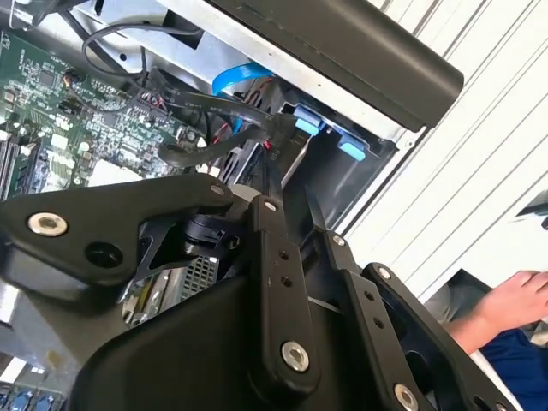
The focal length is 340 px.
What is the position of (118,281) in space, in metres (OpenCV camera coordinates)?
(-0.030, 0.015, 0.065)

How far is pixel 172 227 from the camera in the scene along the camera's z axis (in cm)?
10.3

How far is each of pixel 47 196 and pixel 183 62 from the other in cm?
17.8

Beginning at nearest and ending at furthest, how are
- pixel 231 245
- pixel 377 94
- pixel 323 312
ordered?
pixel 323 312 → pixel 231 245 → pixel 377 94

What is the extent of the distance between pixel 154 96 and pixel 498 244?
59.6 centimetres

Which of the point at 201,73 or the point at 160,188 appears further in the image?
the point at 201,73

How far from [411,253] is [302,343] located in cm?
41.9

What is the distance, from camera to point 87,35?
0.953 feet

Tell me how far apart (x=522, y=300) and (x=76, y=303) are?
0.746 metres

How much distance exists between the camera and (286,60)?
0.160m

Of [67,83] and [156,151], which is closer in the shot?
[67,83]

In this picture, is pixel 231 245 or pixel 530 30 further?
pixel 530 30

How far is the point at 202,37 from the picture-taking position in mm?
217

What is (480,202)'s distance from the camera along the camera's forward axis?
0.411m

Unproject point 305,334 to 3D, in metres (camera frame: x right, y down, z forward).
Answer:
(0.007, 0.027, 0.071)

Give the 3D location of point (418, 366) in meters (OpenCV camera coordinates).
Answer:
(0.041, 0.046, 0.095)

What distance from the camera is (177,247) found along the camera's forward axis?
0.106 meters

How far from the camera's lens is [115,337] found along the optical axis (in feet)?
0.203

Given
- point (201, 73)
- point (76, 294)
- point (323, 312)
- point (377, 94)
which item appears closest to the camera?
point (76, 294)

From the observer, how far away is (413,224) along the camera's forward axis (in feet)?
1.380

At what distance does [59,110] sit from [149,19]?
162 mm

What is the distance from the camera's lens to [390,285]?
0.367ft

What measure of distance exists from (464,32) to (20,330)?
380 mm
